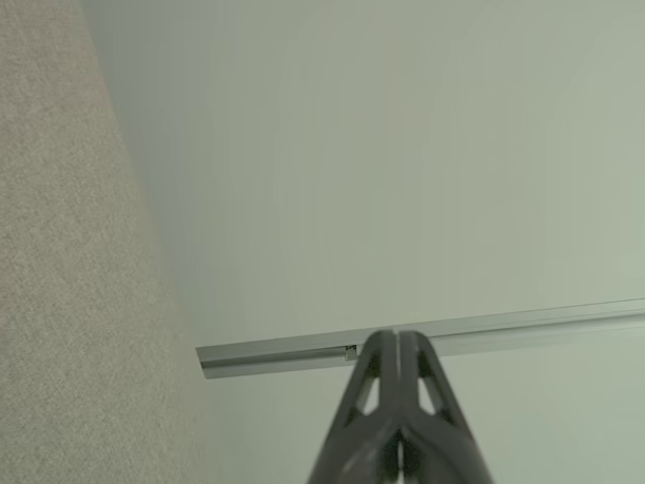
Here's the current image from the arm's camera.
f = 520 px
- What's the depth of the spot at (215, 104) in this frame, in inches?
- 27 inches
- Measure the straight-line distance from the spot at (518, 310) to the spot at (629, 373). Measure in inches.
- 10 inches
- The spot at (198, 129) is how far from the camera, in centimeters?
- 69 centimeters
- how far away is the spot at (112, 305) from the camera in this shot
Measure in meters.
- 0.33 meters
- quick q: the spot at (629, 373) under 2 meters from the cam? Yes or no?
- yes
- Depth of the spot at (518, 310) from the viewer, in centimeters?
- 76 centimeters
